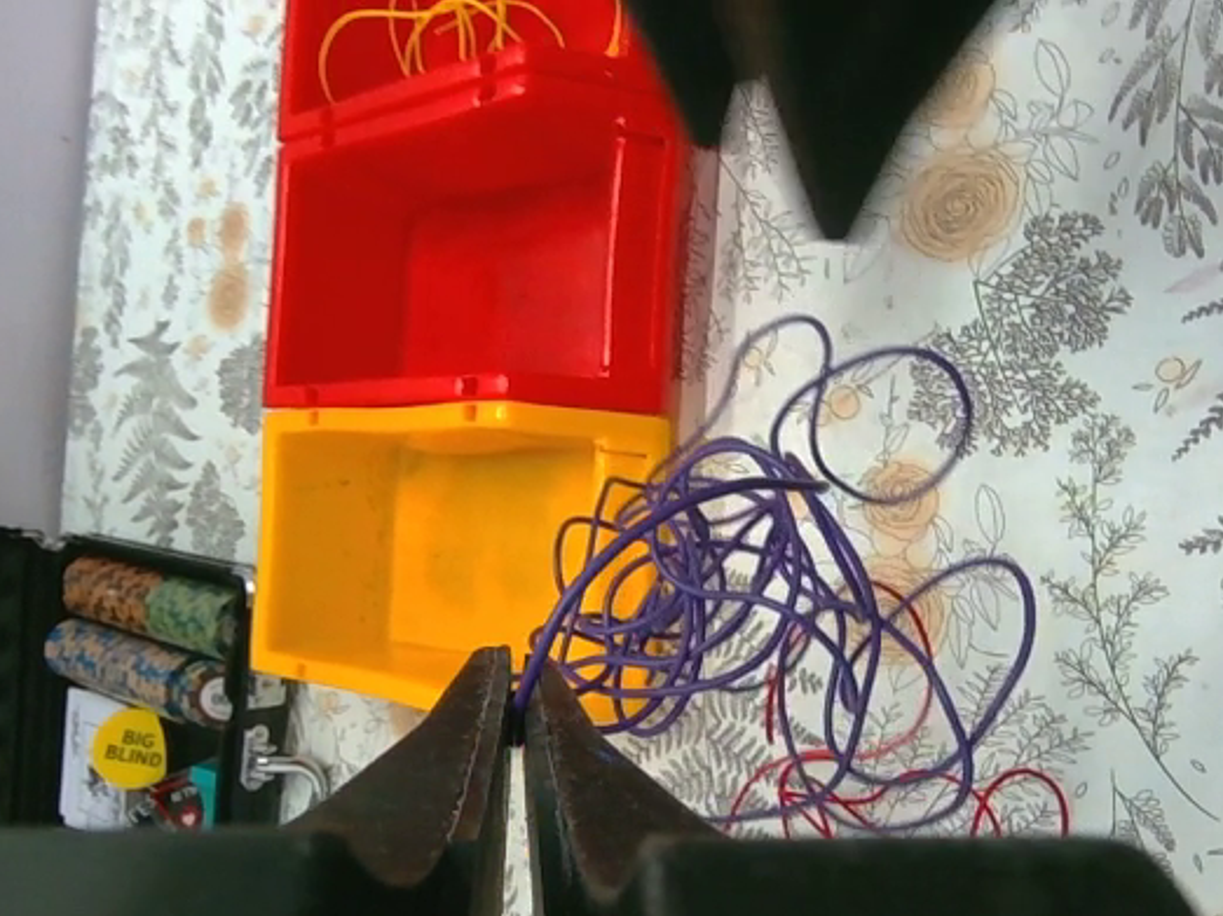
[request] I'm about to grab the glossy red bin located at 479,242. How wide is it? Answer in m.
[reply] roughly 0.120 meters
